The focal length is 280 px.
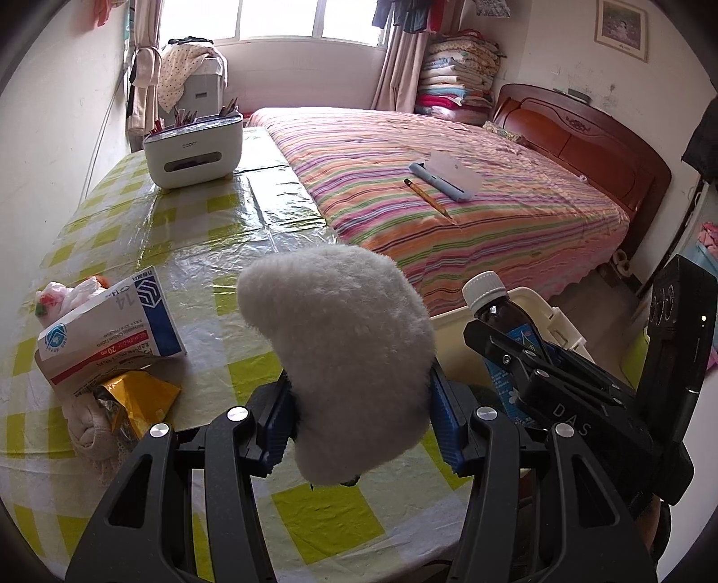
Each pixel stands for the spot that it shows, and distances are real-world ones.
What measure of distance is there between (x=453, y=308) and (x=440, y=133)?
95.0 cm

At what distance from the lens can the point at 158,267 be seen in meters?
0.275

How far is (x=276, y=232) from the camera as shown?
0.347 metres

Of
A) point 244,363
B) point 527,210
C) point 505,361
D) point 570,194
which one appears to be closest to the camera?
point 505,361

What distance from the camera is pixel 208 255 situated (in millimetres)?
300

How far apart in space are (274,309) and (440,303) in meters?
0.452

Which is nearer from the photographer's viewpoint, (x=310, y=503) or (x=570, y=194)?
(x=310, y=503)

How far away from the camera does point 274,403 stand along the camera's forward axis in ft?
0.265

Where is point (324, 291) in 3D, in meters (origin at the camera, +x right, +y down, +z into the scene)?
(-0.012, -0.001, 0.092)

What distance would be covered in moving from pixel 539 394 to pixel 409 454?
0.115 metres

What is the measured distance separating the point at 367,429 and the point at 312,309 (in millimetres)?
46

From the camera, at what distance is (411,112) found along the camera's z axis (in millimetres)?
2298

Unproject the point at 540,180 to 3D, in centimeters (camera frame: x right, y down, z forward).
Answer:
(72.9, -46.4, 87.5)

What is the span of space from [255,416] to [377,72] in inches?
124.58

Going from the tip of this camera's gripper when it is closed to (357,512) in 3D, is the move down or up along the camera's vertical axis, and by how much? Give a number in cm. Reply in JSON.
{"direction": "down", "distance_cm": 10.7}

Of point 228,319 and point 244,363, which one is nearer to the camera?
point 244,363

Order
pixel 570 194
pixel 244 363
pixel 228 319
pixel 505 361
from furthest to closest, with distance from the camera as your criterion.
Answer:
pixel 570 194 → pixel 228 319 → pixel 244 363 → pixel 505 361

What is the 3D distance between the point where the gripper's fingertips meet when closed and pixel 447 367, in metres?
0.184

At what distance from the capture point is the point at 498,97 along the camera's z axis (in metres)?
1.864

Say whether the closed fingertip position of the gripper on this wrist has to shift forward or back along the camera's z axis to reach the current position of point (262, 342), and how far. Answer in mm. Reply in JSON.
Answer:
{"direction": "forward", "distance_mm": 96}

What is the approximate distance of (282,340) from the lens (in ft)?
0.305

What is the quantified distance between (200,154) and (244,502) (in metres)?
0.522

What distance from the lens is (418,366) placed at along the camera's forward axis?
0.098 m

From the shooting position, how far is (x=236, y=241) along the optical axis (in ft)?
1.068

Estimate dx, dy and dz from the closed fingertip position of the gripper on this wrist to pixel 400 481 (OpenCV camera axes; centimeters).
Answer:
(2.8, 9.4, 2.7)

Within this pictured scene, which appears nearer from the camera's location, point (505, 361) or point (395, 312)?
point (395, 312)

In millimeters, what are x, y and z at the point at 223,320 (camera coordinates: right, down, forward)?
(-129, 24, 237)
